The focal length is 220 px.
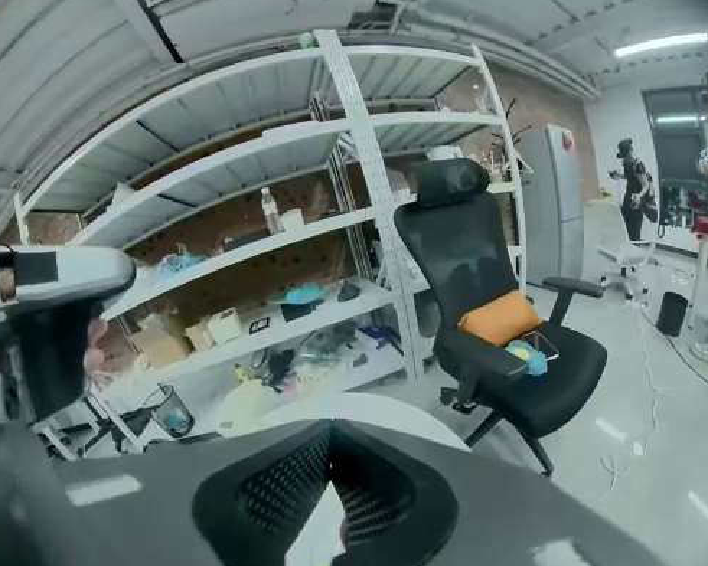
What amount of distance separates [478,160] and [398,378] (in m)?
1.41

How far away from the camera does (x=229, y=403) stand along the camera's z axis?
786mm

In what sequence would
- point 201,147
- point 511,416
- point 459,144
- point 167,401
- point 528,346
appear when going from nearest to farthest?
point 511,416
point 528,346
point 167,401
point 201,147
point 459,144

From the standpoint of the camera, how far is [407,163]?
1573 mm

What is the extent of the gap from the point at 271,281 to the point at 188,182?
0.85m

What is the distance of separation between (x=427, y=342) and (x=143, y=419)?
220.2cm

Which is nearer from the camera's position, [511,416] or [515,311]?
[511,416]

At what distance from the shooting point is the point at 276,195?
1.39 meters

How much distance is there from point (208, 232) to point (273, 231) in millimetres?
741

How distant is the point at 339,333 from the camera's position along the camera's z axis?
4.891ft

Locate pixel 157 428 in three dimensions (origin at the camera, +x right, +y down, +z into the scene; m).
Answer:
(-1.291, 0.928, 0.896)

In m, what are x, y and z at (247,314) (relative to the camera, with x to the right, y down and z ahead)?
(-0.672, 0.190, 1.256)

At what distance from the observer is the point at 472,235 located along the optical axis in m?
0.78

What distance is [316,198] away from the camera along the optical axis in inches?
57.61

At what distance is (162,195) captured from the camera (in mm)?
775

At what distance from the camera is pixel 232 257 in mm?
830

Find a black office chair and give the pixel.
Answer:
(561, 383)

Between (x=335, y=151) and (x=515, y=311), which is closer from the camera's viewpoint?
(x=515, y=311)
